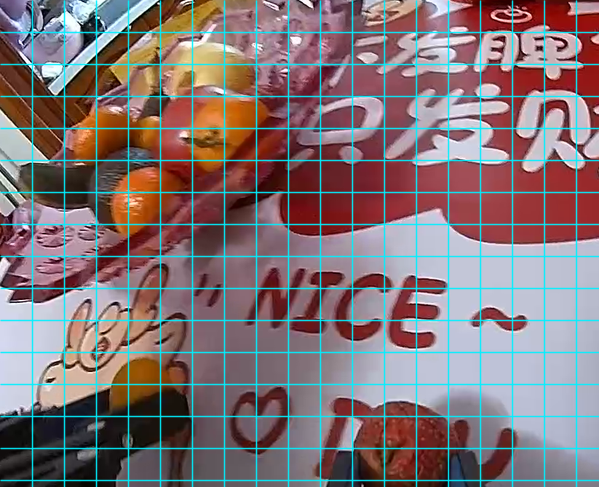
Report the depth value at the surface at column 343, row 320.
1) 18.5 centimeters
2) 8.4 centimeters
1)
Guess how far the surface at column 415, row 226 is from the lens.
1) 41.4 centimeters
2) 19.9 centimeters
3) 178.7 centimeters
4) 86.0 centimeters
2)
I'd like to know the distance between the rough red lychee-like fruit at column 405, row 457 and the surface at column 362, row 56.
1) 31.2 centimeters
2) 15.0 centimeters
1)
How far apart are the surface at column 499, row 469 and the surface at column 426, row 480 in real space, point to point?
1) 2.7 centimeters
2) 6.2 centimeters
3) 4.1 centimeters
3)
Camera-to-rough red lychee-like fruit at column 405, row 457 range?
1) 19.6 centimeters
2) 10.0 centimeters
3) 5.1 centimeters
2)
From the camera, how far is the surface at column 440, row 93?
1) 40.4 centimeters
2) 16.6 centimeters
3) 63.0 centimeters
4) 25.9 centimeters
4)
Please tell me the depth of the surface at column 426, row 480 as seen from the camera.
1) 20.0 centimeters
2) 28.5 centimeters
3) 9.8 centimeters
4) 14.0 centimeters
3)
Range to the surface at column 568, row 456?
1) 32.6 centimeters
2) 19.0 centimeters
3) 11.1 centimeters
3)
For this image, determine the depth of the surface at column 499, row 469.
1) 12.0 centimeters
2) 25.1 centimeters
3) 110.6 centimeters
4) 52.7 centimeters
1)
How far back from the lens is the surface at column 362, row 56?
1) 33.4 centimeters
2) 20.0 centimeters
1)
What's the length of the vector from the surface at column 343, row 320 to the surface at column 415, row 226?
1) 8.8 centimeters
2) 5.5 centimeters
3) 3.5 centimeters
2)
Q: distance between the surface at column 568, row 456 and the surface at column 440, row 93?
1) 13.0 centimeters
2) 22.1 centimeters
2)
